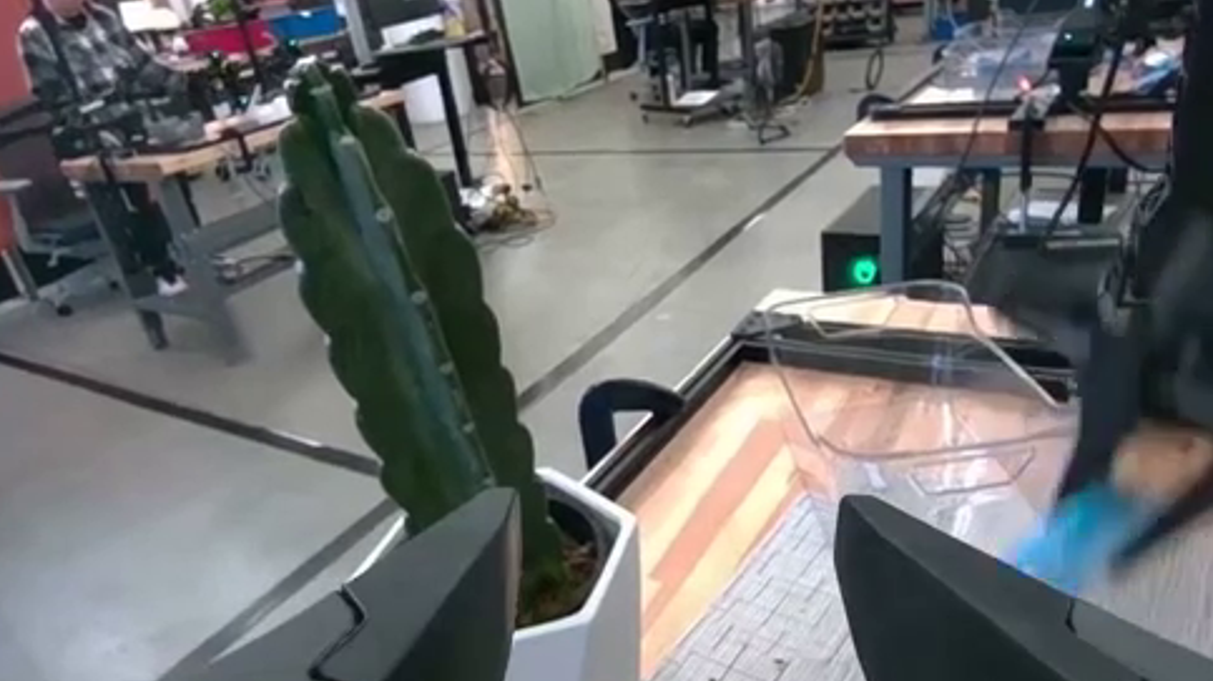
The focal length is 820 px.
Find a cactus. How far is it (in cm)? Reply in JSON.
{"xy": [395, 300], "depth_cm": 30.5}
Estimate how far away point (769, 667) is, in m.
0.506
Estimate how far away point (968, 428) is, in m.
0.702
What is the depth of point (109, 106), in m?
3.273
